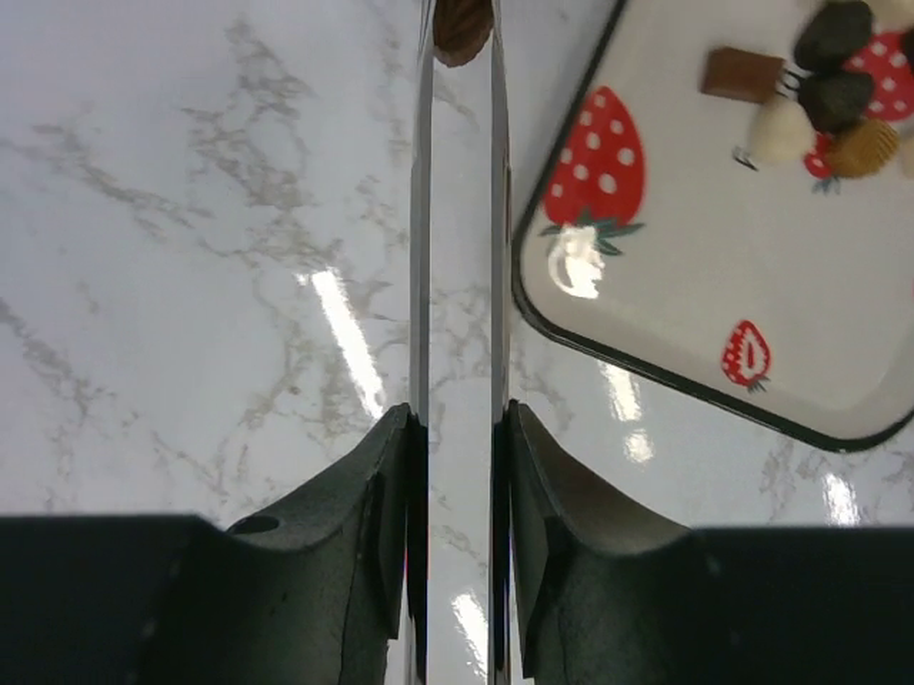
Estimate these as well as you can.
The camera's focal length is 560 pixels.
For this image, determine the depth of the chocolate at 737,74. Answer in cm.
About 27.4cm
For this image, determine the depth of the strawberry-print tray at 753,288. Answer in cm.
About 31.7cm
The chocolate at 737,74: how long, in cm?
About 3.7cm
